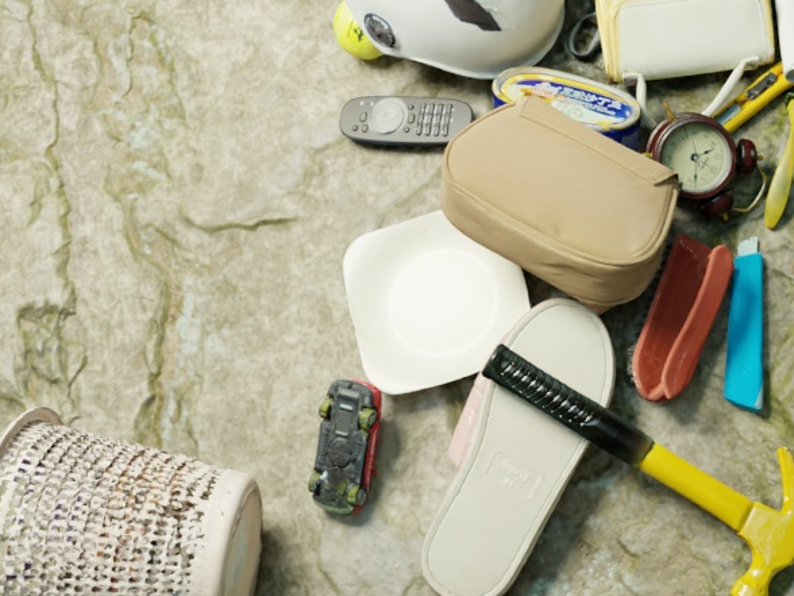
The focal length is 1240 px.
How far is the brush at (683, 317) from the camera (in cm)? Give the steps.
Edges: (706, 246), (649, 400)
Actual span across the view ≈ 14.2 cm
Span in the image = sqrt((706 - 649)^2 + (400 - 246)^2) = 164 px
Distance = focal length * actual span / span in the image = 1240 * 14.2 / 164 = 107.4 cm
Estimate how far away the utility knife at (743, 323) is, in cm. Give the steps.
Edges: (743, 240), (743, 409)
Actual span across the view ≈ 14.9 cm
Span in the image = 409 - 240 = 169 px
Distance = focal length * actual span / span in the image = 1240 * 14.9 / 169 = 109.3 cm
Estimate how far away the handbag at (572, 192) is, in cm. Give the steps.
Edges: (446, 146), (661, 261)
Actual span across the view ≈ 21.1 cm
Span in the image = sqrt((661 - 446)^2 + (261 - 146)^2) = 244 px
Distance = focal length * actual span / span in the image = 1240 * 21.1 / 244 = 107.2 cm
